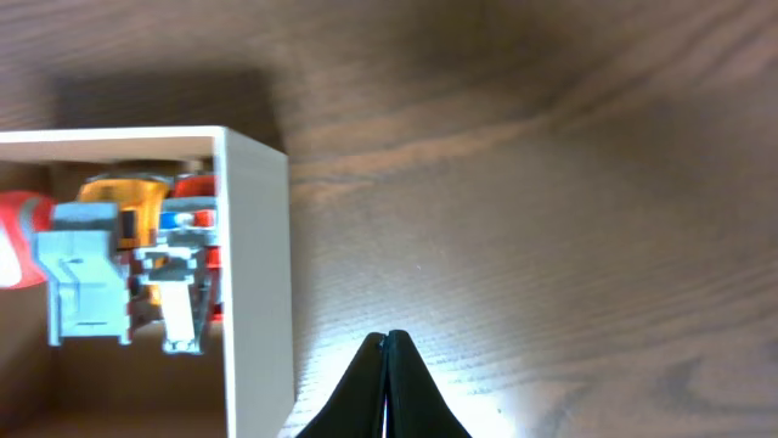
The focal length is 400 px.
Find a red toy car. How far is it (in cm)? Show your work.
Location: (26, 206)
Opposite edges: (27, 191), (27, 286)
Apparent size = 286 - 191 = 95 px
Real size: about 5.6 cm
Depth = focal length * real size / apparent size = 400 * 5.6 / 95 = 23.6 cm
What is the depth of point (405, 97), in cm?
28.3
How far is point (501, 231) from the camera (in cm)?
28.0
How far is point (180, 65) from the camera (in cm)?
29.3
